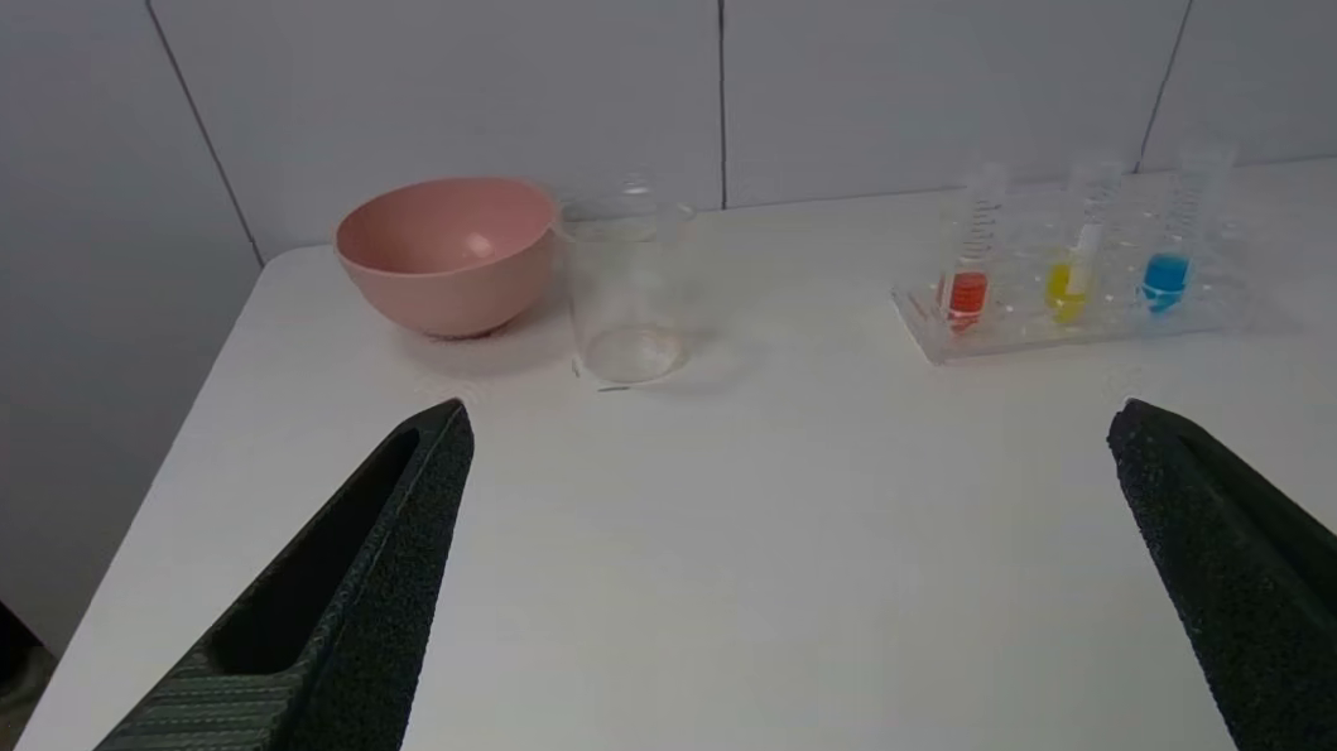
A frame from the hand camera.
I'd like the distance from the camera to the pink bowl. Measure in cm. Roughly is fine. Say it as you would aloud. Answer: sixty-one centimetres
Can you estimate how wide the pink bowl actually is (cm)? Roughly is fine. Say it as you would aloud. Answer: fourteen centimetres
